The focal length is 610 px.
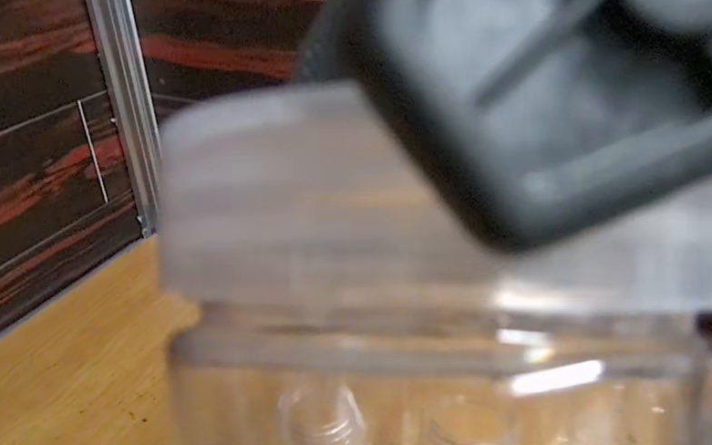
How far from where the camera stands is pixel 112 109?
780 millimetres

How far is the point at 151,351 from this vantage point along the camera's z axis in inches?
23.24

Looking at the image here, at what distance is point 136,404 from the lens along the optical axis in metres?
0.526

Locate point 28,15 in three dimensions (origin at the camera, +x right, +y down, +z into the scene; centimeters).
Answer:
(-30.6, -17.5, 67.7)

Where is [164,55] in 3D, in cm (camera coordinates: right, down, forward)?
(-20.8, -16.6, 77.0)

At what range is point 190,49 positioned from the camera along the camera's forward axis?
2.476 feet

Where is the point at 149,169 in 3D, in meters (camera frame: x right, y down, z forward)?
(-0.246, -0.052, 0.812)

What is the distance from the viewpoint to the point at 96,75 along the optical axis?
758 millimetres

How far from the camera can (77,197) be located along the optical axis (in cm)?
73.7

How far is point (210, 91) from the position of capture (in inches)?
30.12

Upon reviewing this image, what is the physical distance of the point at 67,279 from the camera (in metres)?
0.727

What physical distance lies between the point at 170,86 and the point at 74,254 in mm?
212

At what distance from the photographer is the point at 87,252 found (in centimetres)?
74.9
